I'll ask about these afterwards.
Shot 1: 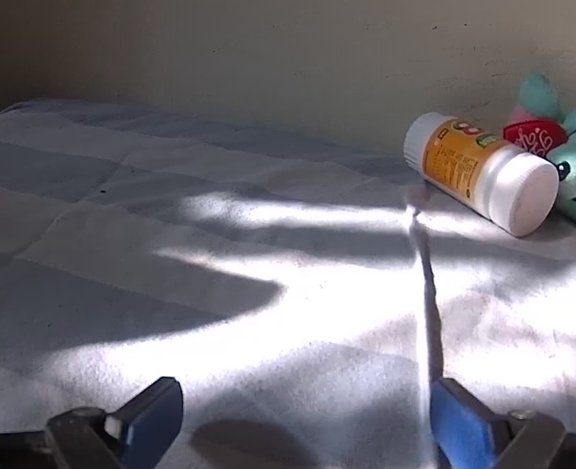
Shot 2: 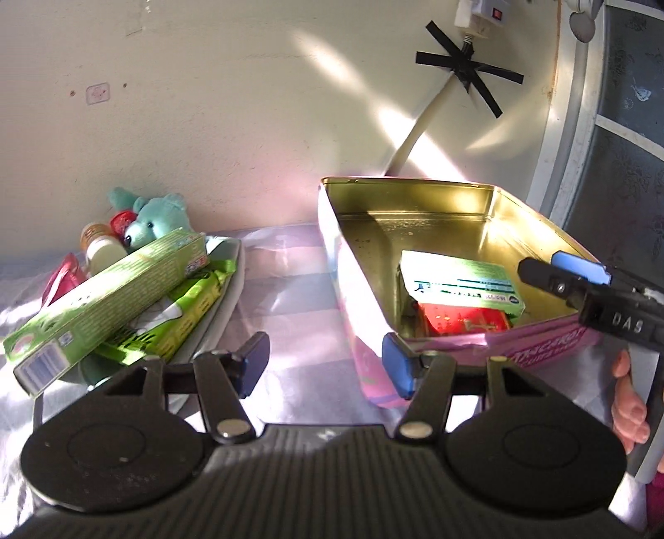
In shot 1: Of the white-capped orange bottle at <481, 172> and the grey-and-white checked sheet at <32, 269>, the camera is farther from the white-capped orange bottle.
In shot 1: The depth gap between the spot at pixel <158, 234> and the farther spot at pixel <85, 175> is 5.1 cm.
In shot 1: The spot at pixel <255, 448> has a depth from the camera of 15.9 cm.
